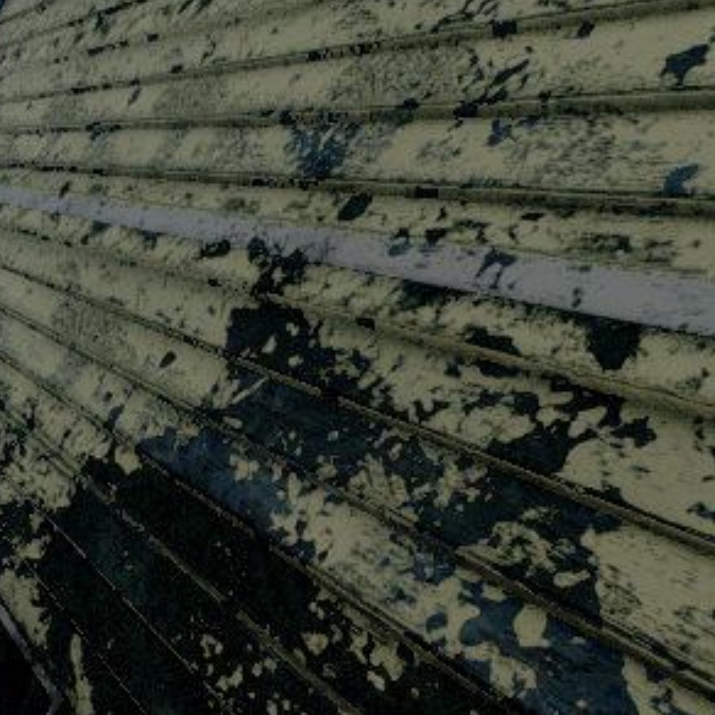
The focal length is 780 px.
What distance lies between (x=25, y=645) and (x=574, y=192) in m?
2.29

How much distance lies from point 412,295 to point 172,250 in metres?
1.24

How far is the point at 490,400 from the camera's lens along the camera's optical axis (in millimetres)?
1808

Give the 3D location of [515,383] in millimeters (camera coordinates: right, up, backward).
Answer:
(325, -67, -1793)

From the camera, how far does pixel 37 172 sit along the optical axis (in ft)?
14.2

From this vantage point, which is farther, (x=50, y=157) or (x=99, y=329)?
(x=50, y=157)

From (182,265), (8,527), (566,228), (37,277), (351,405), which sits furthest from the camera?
(37,277)

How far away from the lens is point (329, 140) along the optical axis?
2.58 metres

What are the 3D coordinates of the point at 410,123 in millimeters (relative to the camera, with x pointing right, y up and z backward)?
(119, 617, -2362)

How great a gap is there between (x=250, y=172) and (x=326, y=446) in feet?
3.80

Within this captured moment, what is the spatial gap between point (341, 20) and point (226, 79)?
61cm

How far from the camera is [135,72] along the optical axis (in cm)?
379

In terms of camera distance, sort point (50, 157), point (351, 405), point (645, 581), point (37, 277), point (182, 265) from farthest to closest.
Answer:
point (50, 157), point (37, 277), point (182, 265), point (351, 405), point (645, 581)

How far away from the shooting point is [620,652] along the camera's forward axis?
1.42 metres

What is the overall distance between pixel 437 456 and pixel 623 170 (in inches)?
27.1

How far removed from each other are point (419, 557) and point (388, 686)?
30 centimetres

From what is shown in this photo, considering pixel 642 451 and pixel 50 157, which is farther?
pixel 50 157

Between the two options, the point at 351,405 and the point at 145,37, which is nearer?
the point at 351,405

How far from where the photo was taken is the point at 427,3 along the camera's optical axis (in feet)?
8.20

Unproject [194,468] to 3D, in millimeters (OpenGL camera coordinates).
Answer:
(-511, -347, -2397)

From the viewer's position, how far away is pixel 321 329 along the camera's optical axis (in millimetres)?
2271

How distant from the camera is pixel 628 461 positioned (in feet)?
5.11

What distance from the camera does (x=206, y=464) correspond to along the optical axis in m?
2.37
